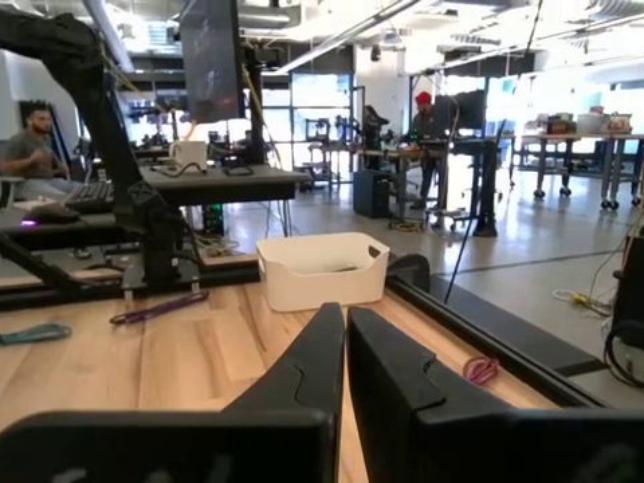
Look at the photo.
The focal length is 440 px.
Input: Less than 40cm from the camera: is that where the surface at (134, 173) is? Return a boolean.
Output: False
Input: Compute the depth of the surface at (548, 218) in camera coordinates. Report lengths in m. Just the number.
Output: 4.87
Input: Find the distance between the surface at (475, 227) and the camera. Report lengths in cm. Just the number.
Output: 436
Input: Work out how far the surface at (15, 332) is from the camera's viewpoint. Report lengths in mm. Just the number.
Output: 561
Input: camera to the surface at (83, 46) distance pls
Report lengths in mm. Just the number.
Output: 569
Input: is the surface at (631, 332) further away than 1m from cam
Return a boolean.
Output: True
